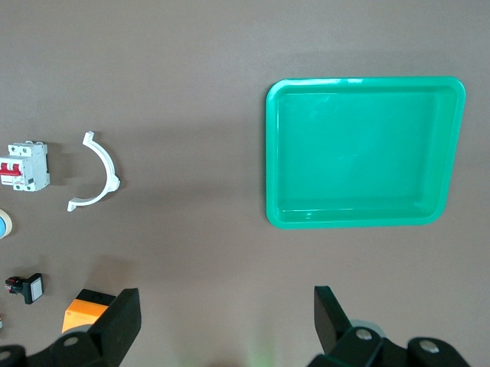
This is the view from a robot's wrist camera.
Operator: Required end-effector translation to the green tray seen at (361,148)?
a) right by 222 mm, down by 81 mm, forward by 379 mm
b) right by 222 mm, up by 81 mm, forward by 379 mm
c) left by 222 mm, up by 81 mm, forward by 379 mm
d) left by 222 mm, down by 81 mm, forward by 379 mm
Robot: b
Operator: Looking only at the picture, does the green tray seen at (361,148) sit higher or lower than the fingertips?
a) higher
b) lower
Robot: a
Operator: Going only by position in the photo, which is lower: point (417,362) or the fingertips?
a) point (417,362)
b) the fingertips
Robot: a
